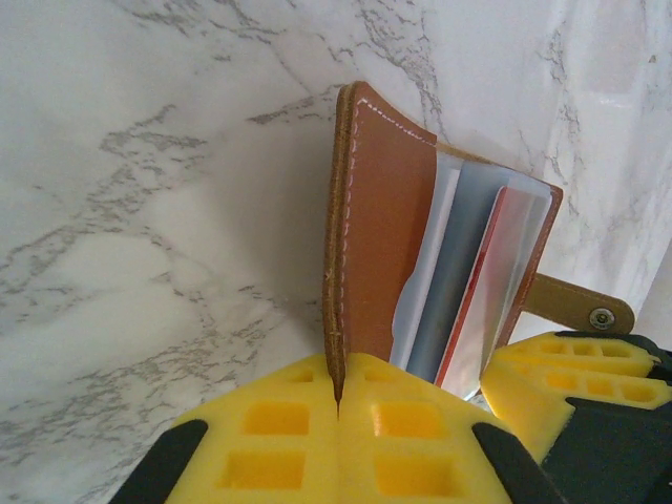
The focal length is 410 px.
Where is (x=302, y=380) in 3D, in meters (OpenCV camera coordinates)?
(-0.006, 0.025, 0.079)

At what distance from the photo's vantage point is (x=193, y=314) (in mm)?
86

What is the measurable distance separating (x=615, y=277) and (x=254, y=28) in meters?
0.42

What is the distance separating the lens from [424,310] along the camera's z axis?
0.441 ft

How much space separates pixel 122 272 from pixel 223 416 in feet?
0.10

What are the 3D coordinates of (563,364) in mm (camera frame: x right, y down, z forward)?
(92, 46, 163)

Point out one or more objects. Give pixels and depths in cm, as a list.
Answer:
- counter (158, 158): 7.2 cm

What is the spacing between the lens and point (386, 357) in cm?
12.8

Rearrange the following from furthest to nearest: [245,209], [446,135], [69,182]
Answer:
1. [446,135]
2. [245,209]
3. [69,182]

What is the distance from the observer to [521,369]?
16.1 centimetres

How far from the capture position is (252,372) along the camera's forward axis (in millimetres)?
103

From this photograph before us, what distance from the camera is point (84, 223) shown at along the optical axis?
67 millimetres

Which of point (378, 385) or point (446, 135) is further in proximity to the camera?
point (446, 135)

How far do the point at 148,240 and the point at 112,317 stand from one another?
0.02 metres

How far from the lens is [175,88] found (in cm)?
7.0

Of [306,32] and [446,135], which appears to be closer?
[306,32]

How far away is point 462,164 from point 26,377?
12.0cm

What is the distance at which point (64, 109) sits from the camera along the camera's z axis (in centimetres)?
6.1
